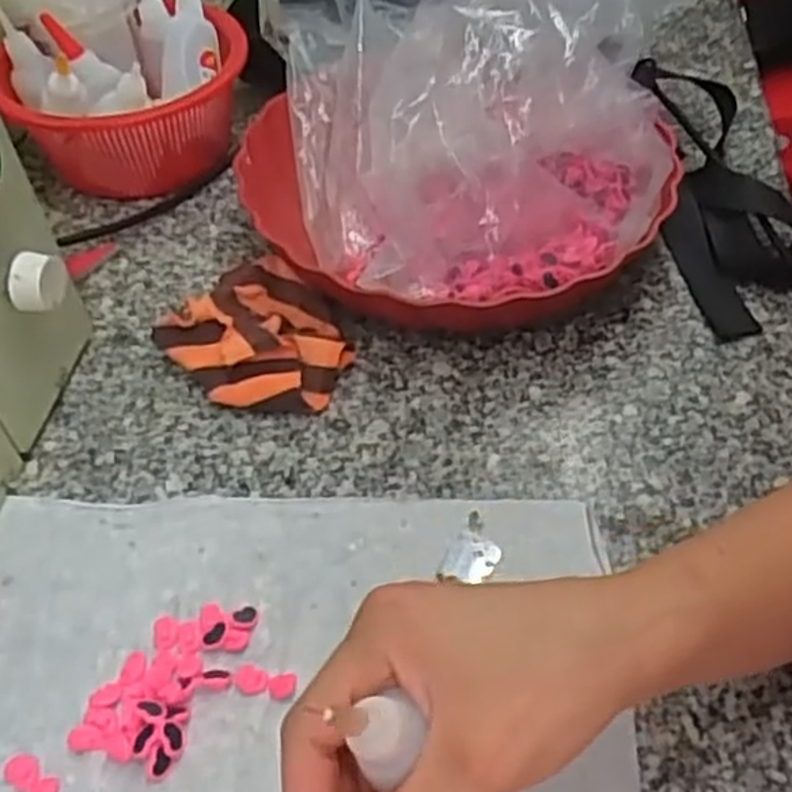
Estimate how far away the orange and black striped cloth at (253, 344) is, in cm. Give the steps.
Endpoints: (202, 292), (323, 410)
True size ~ 8.7 cm
Apparent size = sqrt((323 - 202)**2 + (410 - 292)**2) = 169 px
Focal length ~ 910 px
Distance from the camera = focal length * true size / apparent size = 910 * 8.7 / 169 = 46.8 cm
